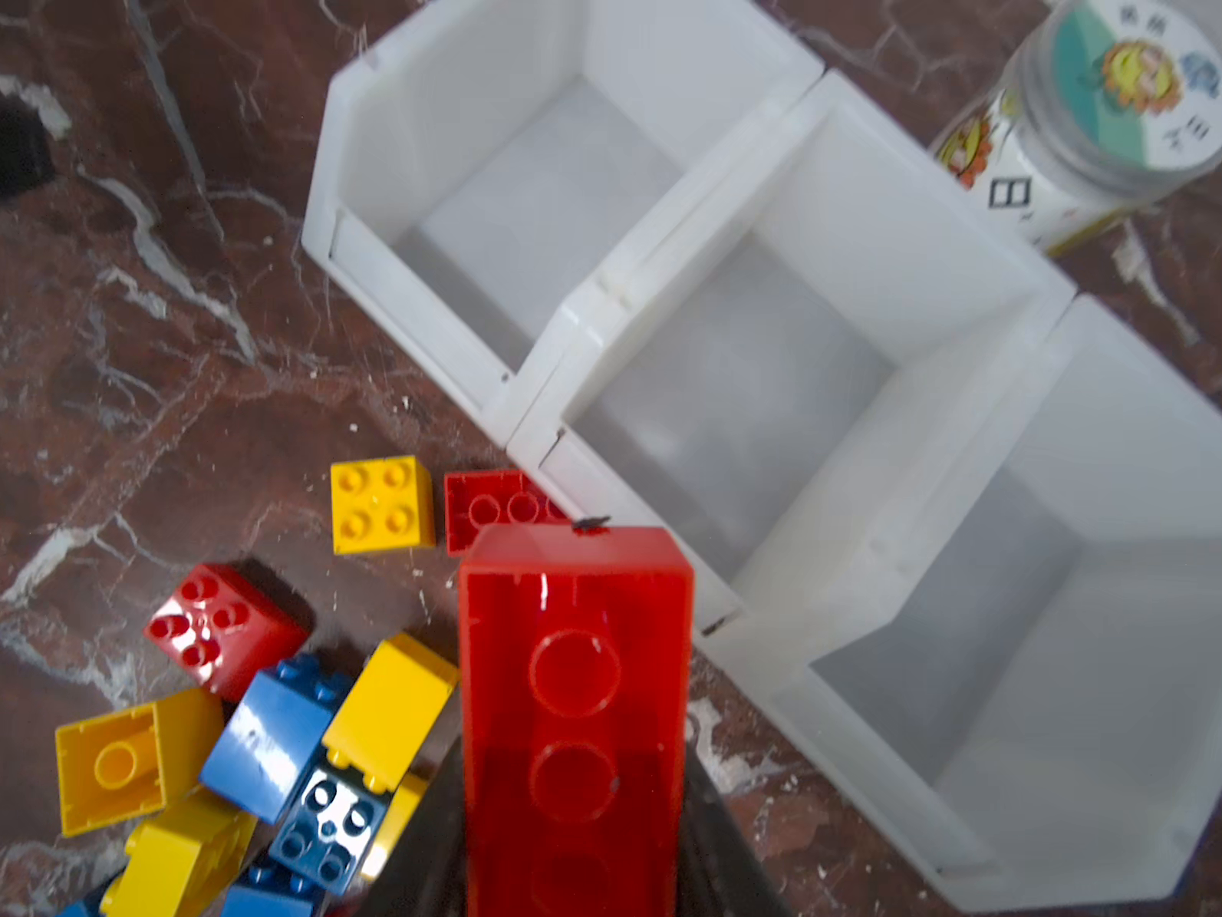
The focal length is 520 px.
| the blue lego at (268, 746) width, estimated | 1.3 inches |
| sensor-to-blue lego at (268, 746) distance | 7.3 inches |
